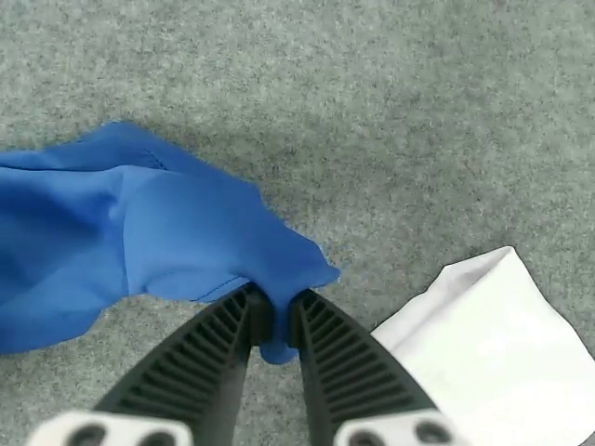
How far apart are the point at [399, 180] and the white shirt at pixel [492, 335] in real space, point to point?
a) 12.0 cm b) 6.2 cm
a)

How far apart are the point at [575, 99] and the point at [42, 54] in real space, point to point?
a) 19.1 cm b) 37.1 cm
b)

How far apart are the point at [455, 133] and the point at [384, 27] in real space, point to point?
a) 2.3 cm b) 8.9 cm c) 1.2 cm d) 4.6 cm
b)

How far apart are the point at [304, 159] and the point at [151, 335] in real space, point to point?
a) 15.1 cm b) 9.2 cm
a)

